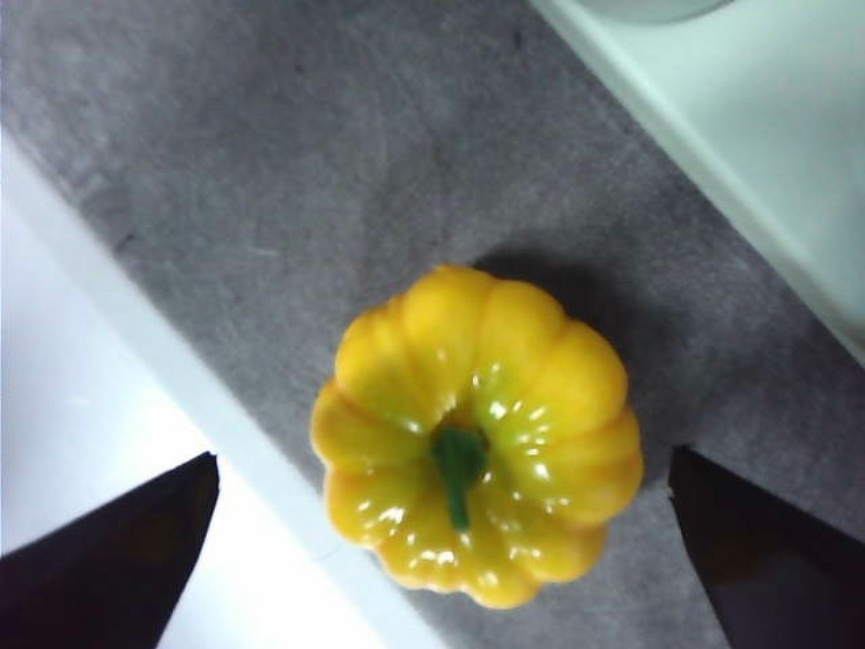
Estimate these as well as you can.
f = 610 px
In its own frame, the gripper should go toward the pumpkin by 0.6 cm right and 0.1 cm up.
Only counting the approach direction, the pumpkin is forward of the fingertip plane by 1.2 cm.
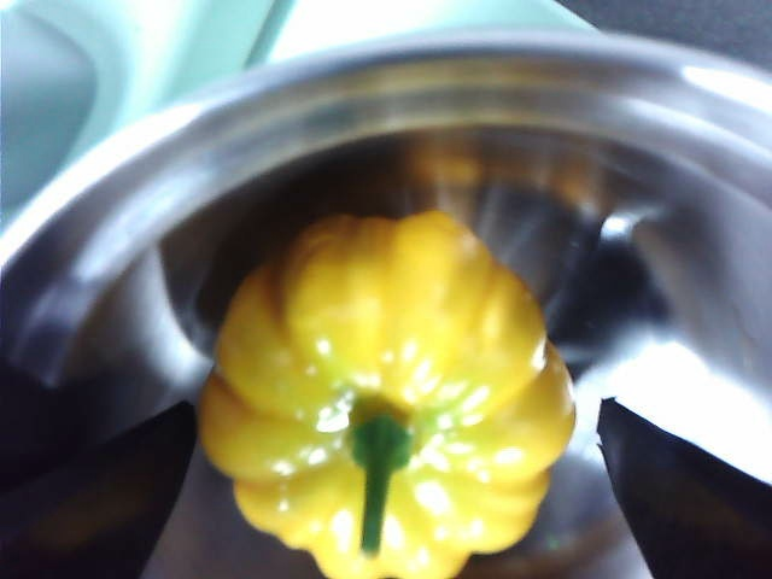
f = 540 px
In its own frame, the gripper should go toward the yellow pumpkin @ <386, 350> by 0.3 cm left and 2.9 cm up.
